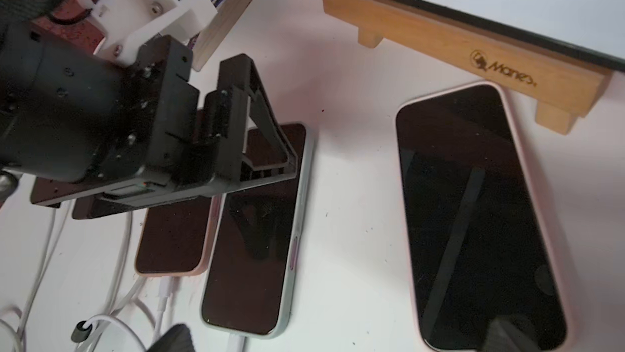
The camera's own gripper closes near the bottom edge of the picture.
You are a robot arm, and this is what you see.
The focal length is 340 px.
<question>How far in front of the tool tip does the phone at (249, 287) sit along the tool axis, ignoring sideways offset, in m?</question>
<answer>0.112 m</answer>
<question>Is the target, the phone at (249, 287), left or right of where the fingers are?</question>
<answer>left</answer>
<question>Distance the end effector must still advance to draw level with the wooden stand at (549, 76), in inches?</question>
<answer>3.7 in</answer>
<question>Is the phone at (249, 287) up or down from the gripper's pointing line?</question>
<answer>down</answer>
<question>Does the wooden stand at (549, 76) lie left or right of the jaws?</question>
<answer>right</answer>
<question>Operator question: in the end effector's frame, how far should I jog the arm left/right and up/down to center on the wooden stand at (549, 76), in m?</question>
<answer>right by 0.099 m, up by 0.047 m</answer>
